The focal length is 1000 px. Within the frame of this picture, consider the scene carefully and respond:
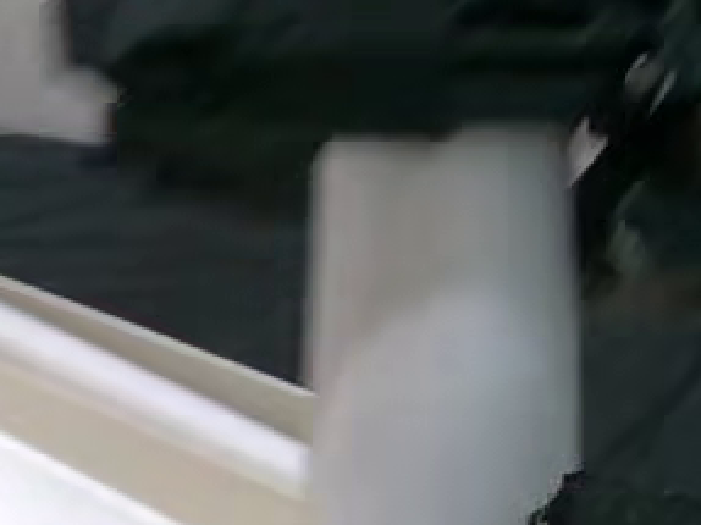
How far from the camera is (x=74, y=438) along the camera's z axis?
341 mm

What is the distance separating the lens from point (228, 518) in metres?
0.305

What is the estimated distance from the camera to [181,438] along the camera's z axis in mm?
317

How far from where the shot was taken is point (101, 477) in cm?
33.3

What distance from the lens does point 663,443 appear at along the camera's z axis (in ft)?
1.221

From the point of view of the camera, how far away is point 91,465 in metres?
0.335

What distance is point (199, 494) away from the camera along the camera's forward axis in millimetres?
312

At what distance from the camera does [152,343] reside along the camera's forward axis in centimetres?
34.8
